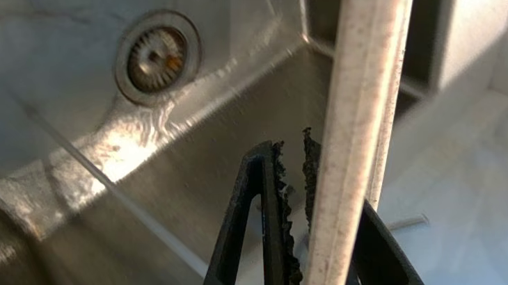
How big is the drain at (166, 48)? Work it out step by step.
True size: about 11.2 cm
Endpoints: (118, 83), (195, 29)
Size in the image = sqrt((195 - 118)^2 + (83 - 29)^2) = 94 px
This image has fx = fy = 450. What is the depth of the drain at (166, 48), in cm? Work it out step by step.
Distance = focal length * true size / size in the image = 450 * 11.2 / 94 = 53.6 cm
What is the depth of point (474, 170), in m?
0.619
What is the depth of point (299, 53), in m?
0.662
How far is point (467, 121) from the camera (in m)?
0.662
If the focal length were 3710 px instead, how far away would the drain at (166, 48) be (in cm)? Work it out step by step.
Distance = focal length * true size / size in the image = 3710 * 11.2 / 94 = 442.0 cm
